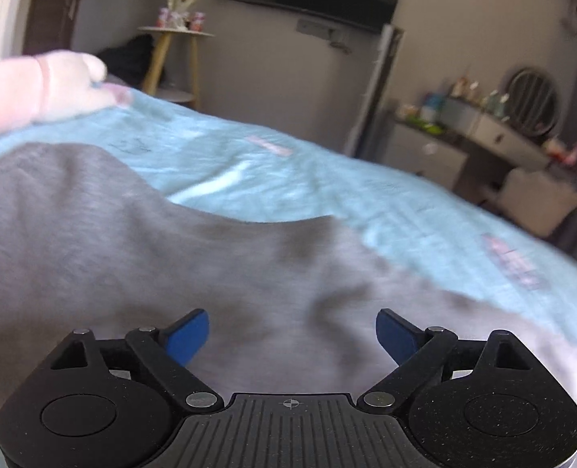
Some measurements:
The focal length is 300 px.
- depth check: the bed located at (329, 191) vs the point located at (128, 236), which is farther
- the bed
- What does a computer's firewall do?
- A firewall monitors network traffic and blocks connections that its rules don't allow.
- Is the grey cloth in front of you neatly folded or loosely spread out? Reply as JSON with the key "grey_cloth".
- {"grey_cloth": "loosely spread out"}
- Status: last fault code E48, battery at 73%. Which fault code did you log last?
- The last fault code I logged was E48.
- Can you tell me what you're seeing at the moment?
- I see a rumpled grey cloth lying over a light blue surface with pinkish patterns, with my black gripper at the bottom and blurry furniture in the background.
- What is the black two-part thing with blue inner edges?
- It is my gripper, with its two fingers apart.
